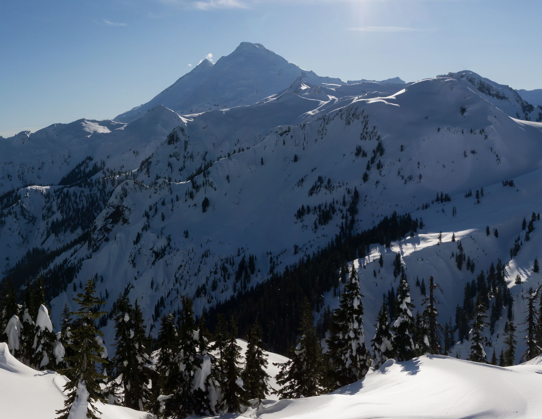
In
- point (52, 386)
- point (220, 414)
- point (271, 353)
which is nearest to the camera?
point (52, 386)

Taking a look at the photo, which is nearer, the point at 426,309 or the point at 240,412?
the point at 240,412

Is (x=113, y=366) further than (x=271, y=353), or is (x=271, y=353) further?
(x=271, y=353)

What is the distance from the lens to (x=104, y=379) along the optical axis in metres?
16.4

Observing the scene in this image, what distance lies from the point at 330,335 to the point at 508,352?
37492mm

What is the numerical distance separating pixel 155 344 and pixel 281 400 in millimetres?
17173

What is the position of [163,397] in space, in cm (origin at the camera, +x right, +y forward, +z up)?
(-1049, 3713, -1819)

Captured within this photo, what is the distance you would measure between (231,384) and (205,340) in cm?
473

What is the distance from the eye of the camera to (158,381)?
117 feet

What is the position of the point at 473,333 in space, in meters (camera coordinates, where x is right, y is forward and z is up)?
(29.41, 58.37, -18.09)

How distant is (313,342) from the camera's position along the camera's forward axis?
38.3m

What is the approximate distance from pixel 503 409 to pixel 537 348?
52636mm

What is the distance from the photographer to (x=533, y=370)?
19.2 meters

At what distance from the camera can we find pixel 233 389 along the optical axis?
33.8 m

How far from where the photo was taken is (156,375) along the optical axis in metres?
40.4

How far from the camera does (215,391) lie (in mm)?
33225

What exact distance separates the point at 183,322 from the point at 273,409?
9859 mm

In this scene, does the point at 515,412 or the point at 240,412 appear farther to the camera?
the point at 240,412

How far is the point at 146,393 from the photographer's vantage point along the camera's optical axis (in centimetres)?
3940

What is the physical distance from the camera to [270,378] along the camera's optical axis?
43.8 meters

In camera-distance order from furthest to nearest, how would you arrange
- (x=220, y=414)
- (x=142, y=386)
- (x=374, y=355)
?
(x=374, y=355) → (x=142, y=386) → (x=220, y=414)

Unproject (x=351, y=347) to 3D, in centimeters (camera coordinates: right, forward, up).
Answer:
(814, 3992, -1403)

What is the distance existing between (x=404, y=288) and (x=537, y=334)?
30.9m
